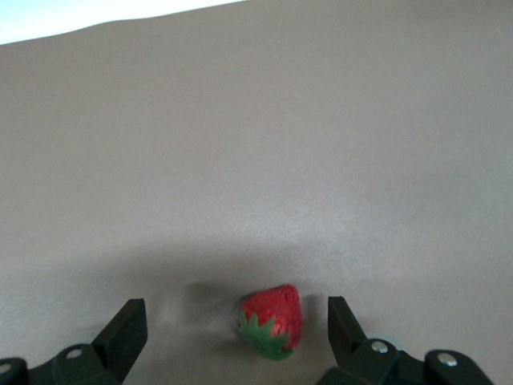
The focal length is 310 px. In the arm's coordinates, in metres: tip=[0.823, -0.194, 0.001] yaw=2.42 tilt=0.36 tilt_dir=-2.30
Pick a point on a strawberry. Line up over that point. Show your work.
Strawberry: pixel (269, 316)
Spot straight below the gripper: (238, 306)
Gap right in the image ≈ 0.015 m
Gap up in the image ≈ -0.002 m
Image right, in the arm's axes = (cos(yaw), sin(yaw)) = (cos(2.42), sin(2.42)) = (-0.751, 0.661)
Image up, in the arm's axes = (-sin(yaw), cos(yaw)) = (-0.661, -0.751)
Move = gap right × image right + gap up × image up = 0.015 × (-0.751, 0.661) + (-0.002) × (-0.661, -0.751) = (-0.010, 0.011) m
Target = tip + move = (0.823, -0.194) + (-0.010, 0.011) = (0.813, -0.183) m
Length of the move = √((-0.010)² + 0.011²) = 0.015 m
Already lined up (within 0.02 m)? 0.015 < 0.02, so yes
